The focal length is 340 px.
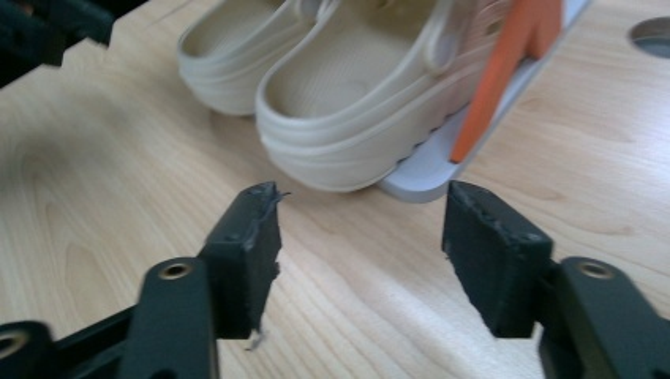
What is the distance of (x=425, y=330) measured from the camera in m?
0.16

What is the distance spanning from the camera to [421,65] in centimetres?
17.7

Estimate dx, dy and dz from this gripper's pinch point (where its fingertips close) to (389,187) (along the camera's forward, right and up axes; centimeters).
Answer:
(9.4, 2.4, 0.8)

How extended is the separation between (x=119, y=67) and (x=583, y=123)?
0.45 m

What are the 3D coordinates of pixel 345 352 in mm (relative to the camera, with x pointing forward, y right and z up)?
(167, 5, -80)

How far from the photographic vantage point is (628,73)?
22.8cm

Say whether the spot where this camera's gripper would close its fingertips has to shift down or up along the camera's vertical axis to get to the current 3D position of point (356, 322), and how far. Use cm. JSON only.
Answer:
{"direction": "down", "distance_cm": 6.1}

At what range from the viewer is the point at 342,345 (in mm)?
169

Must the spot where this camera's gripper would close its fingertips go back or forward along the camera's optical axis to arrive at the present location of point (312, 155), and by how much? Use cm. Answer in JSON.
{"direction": "forward", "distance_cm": 6.5}

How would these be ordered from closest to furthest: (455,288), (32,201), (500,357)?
(500,357)
(455,288)
(32,201)

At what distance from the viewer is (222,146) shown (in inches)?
10.72

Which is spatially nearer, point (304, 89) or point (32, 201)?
point (304, 89)

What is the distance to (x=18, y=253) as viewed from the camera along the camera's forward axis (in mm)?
254

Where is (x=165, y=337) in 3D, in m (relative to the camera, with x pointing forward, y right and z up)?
(0.052, -0.026, -0.023)

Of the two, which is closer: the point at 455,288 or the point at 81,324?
the point at 455,288

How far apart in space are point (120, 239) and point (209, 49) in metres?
0.15

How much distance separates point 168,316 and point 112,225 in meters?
0.23

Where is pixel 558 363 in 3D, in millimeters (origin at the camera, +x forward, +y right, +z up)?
(64, 42, -33)

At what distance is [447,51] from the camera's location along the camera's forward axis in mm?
179

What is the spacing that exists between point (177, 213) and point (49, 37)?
126mm

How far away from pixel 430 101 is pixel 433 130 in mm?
26

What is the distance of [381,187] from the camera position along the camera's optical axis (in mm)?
212

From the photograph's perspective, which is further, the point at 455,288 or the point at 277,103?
the point at 277,103

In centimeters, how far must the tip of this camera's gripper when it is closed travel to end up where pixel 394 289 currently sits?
8.4

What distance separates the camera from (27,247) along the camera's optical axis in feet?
0.84

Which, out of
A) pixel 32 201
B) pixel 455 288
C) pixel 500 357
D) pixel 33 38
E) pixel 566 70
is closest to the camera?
pixel 500 357

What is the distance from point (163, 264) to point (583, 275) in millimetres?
82
